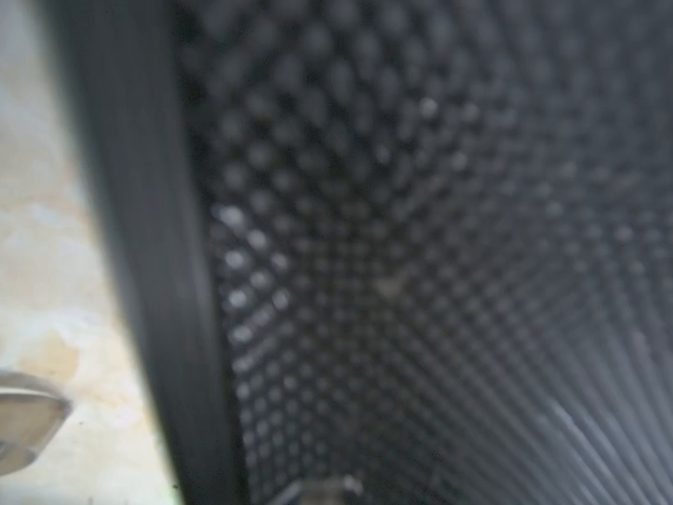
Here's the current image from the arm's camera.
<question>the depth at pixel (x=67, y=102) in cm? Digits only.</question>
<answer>7.5</answer>
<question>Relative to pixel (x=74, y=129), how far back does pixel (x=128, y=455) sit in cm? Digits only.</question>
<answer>3.6</answer>
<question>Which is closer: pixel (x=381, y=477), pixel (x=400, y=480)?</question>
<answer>pixel (x=400, y=480)</answer>
